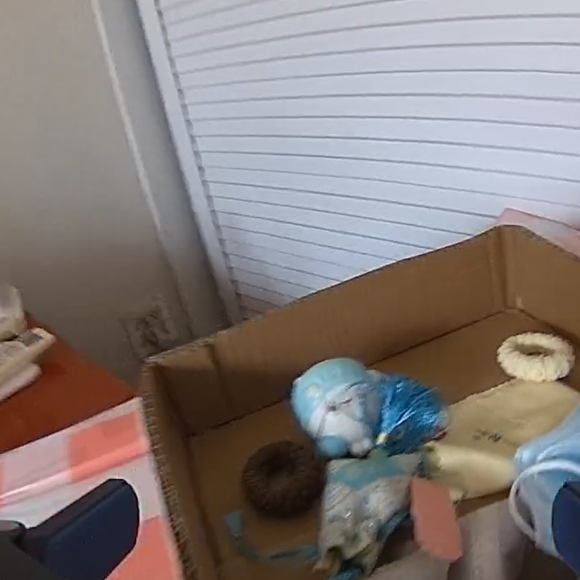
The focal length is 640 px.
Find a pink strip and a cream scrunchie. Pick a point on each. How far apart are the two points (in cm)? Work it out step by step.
Pink strip: at (435, 518), depth ≈ 25.6 cm
Cream scrunchie: at (537, 358), depth ≈ 35.2 cm
Offset across the image ≈ 9.6 cm
Depth offset = 35.2 - 25.6 = 9.6 cm
Distance = sqrt(offset across the image^2 + depth offset^2) = sqrt(9.6^2 + 9.6^2) = 13.6 cm
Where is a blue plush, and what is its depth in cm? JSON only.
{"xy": [345, 403], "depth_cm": 32.2}
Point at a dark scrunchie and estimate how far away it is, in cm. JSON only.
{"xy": [281, 480], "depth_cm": 32.1}
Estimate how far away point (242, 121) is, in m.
0.814
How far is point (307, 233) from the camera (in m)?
0.844
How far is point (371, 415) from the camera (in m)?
0.323
